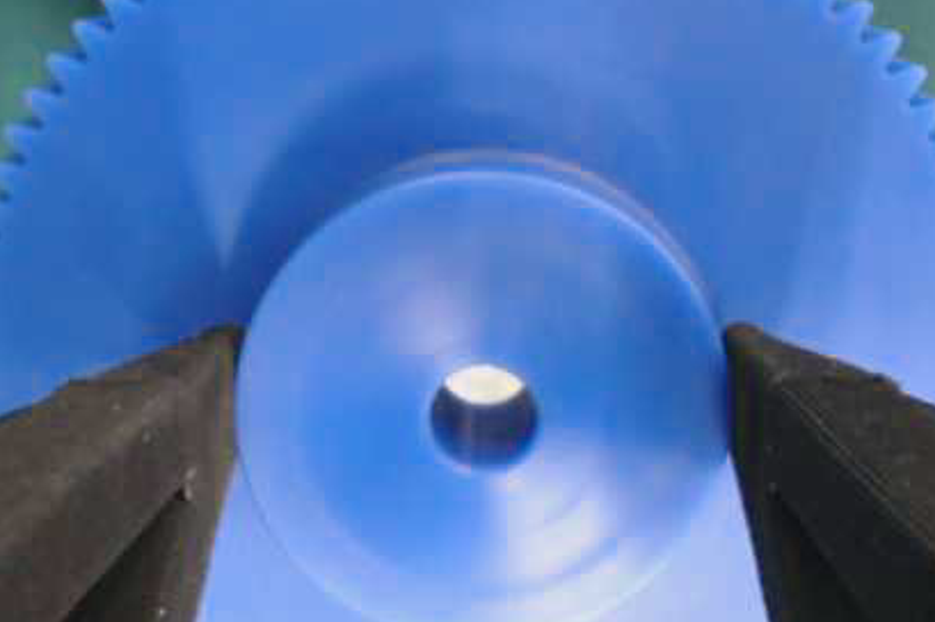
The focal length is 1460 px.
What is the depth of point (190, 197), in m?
0.171
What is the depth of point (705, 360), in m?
0.158
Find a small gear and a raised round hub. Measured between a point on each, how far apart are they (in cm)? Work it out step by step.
Small gear: at (364, 90), depth ≈ 16.7 cm
Raised round hub: at (590, 527), depth ≈ 16.4 cm
Difference in the image plane ≈ 5.6 cm
Depth difference = 16.7 - 16.4 = 0.3 cm
Straight-line distance = √(difference in the image plane² + depth difference²) = √(5.6² + 0.3²) = 5.6 cm
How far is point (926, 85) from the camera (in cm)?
28.2
